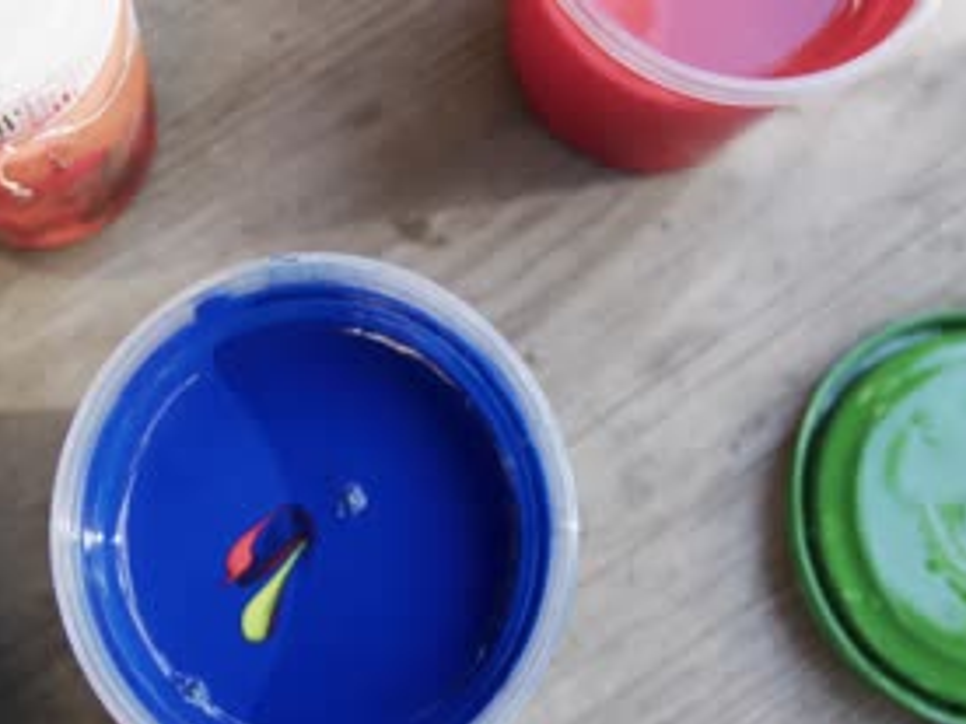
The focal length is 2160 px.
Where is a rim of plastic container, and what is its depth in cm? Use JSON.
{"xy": [78, 484], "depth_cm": 27.7}
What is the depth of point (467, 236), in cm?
29.5
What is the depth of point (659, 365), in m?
0.295
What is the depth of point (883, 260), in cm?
29.8
